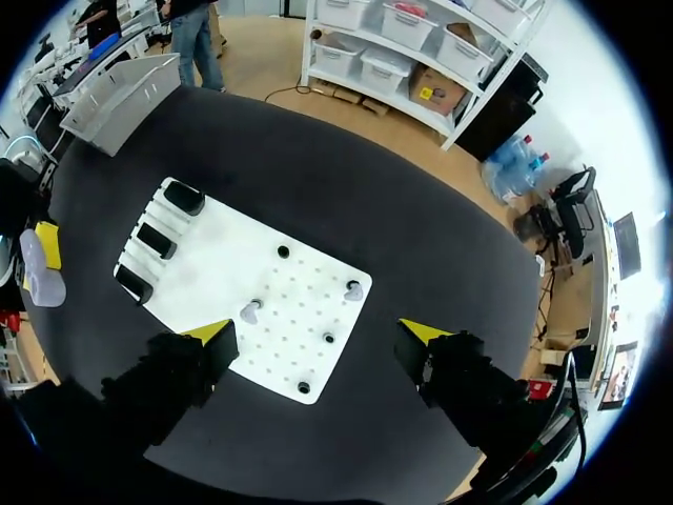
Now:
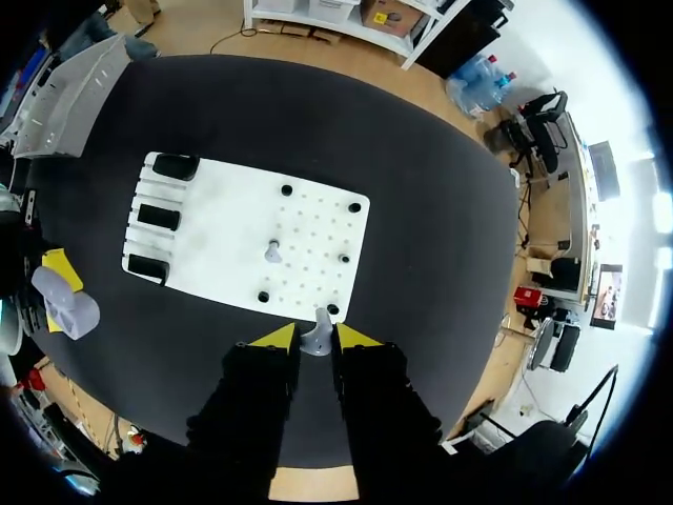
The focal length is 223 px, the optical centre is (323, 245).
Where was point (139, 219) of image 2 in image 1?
[138, 236]
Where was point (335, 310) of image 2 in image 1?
[306, 390]
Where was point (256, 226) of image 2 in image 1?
[243, 281]
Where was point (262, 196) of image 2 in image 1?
[257, 251]
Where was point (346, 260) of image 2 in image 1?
[330, 340]
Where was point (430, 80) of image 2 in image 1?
[468, 163]
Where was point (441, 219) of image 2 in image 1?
[451, 310]
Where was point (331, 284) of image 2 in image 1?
[309, 362]
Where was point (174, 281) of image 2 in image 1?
[152, 305]
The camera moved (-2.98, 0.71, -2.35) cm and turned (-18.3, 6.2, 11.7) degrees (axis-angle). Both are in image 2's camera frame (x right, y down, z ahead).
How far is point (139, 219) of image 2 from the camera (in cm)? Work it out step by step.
In image 1: (138, 236)
Lens distortion: too large to triangulate
Depth ≈ 18.4 cm
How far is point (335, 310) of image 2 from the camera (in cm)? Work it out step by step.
In image 1: (306, 390)
Lens distortion: too large to triangulate
Depth ≈ 24.6 cm
